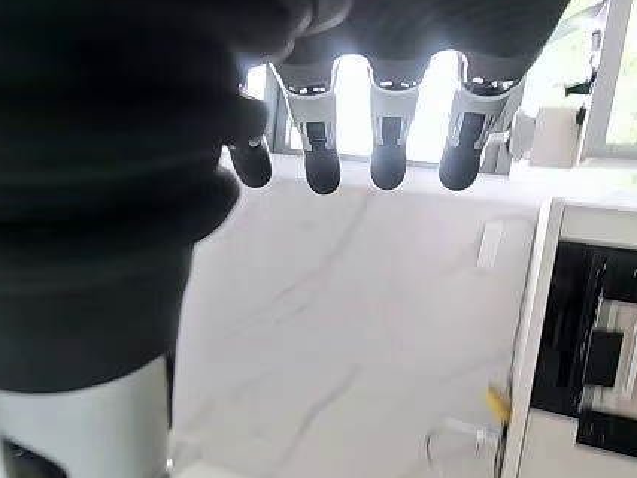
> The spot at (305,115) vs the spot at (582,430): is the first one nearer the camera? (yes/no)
Yes.
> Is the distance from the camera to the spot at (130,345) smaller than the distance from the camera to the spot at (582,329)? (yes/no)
Yes.
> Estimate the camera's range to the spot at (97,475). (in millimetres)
66 millimetres.
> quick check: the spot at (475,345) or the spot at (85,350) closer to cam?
The spot at (85,350).
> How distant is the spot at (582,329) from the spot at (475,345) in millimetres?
308 millimetres.
